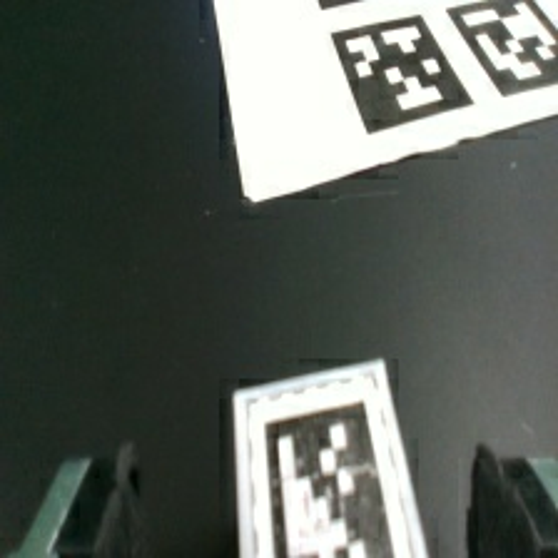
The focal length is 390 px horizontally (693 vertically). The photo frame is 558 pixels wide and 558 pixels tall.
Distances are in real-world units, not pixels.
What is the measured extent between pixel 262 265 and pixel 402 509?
0.073 meters

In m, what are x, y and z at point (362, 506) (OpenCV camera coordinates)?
(0.014, 0.023, 0.069)

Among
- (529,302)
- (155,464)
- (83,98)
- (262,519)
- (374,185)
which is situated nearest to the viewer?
(262,519)

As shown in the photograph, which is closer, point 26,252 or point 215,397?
point 215,397

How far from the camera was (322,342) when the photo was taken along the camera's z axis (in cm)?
11.9

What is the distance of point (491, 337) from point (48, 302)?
13.8 cm

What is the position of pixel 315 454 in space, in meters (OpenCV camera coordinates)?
(0.006, 0.019, 0.072)

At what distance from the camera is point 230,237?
137 millimetres

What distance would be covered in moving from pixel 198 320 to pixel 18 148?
93 mm

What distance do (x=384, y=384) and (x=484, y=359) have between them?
0.054 metres

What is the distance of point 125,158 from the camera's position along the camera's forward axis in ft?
0.505

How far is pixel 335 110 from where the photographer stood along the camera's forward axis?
0.165 meters

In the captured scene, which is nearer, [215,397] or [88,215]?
[215,397]

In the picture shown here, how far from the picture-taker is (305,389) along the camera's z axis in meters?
0.078

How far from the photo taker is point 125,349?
118 millimetres

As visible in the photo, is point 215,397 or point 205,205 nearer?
point 215,397

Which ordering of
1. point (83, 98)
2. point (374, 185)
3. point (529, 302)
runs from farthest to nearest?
1. point (83, 98)
2. point (374, 185)
3. point (529, 302)

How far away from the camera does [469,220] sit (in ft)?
0.457

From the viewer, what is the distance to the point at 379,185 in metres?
0.147

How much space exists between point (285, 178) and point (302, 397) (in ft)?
0.261

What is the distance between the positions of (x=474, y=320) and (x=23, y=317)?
140 mm

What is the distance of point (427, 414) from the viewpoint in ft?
0.357

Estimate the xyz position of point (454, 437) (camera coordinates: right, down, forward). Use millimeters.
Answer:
(46, 25, 106)
